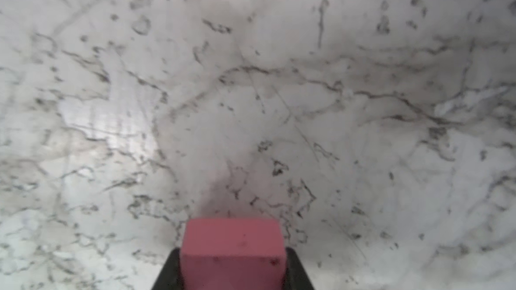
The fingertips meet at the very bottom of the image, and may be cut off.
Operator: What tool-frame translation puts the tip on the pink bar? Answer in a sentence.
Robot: Along the gripper's own axes, the pink bar is offset from the fingertips by 0.001 meters to the left, 0.020 meters up and 0.010 meters back.
